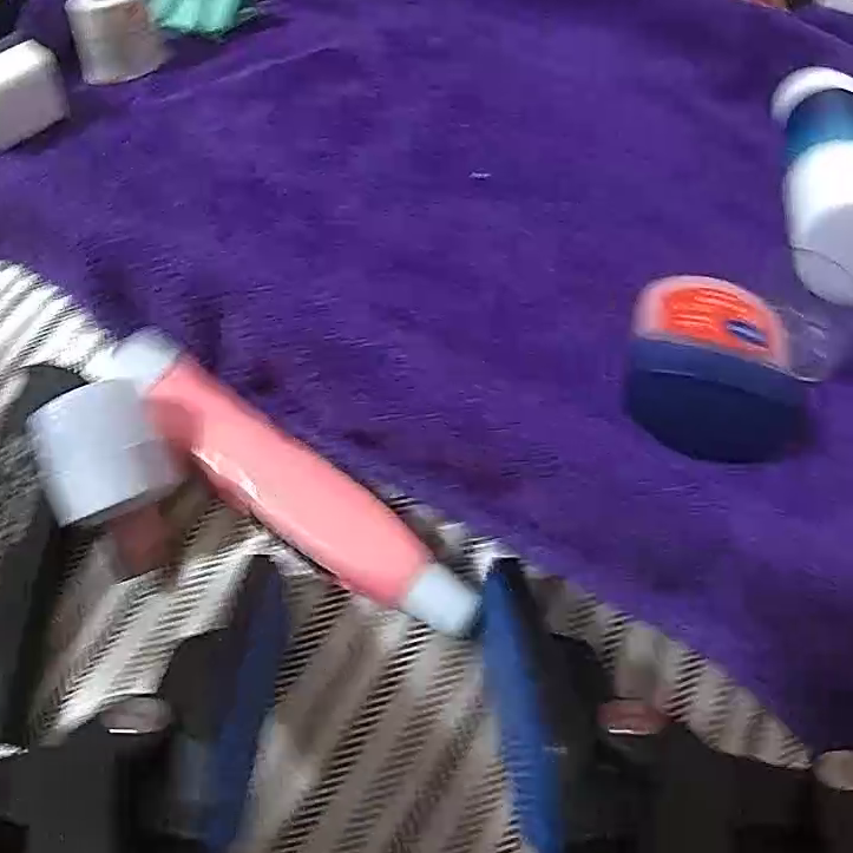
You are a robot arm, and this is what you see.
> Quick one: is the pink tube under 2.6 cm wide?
yes
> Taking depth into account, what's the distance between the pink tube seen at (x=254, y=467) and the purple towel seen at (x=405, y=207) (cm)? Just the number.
8.7
